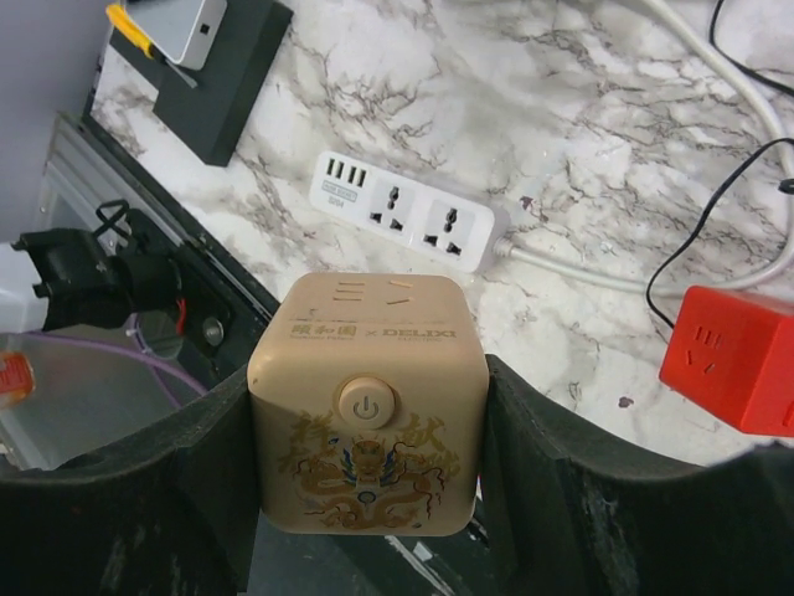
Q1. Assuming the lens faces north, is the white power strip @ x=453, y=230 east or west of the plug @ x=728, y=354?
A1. West.

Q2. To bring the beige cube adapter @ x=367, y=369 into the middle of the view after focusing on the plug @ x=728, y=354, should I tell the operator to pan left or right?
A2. Left.

